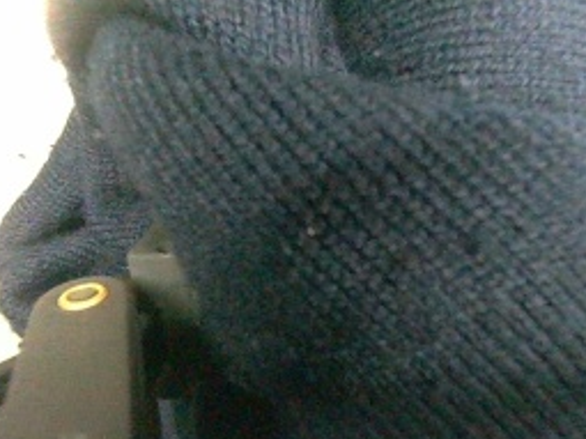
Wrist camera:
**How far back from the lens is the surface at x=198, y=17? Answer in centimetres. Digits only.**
6.3

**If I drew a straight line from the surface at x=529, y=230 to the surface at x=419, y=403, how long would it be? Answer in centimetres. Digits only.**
2.5

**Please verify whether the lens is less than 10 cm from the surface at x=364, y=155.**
yes

